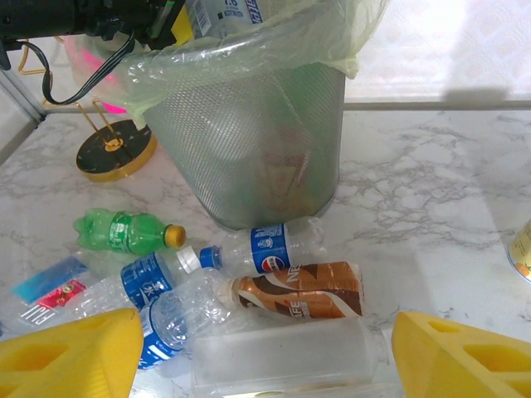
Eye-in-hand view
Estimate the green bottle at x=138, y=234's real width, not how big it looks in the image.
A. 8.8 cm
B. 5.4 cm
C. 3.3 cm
B. 5.4 cm
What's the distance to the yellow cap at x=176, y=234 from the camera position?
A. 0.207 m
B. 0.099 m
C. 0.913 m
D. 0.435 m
D. 0.435 m
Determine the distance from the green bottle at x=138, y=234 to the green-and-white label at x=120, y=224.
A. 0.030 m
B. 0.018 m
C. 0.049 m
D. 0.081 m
A. 0.030 m
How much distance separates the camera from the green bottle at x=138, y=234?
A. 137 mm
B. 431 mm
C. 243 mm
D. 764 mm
B. 431 mm
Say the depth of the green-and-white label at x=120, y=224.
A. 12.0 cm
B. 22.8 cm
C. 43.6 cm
C. 43.6 cm
